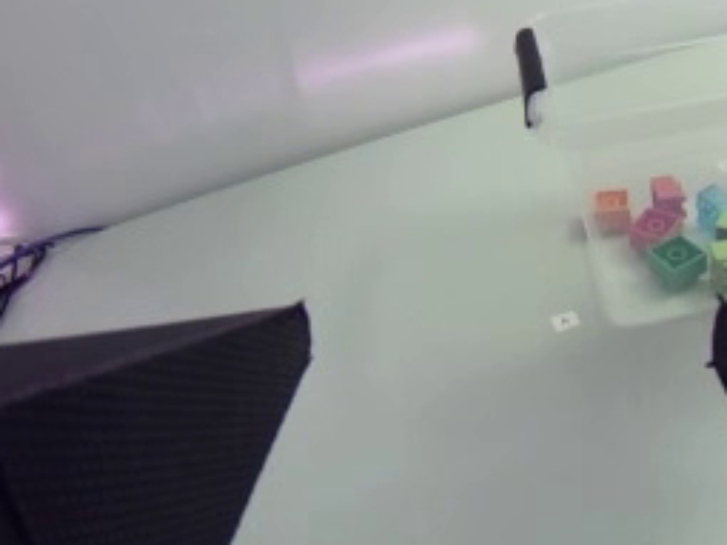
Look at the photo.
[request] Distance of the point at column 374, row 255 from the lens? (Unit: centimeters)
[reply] 57.9 centimeters.
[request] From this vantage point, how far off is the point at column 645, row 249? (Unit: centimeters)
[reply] 37.5 centimeters.
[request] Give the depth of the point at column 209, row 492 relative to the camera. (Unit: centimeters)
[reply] 8.2 centimeters.
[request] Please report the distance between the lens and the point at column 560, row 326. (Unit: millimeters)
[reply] 442 millimeters.
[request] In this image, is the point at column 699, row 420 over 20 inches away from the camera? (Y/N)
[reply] N.
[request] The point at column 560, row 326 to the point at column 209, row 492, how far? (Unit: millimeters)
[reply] 393 millimeters.
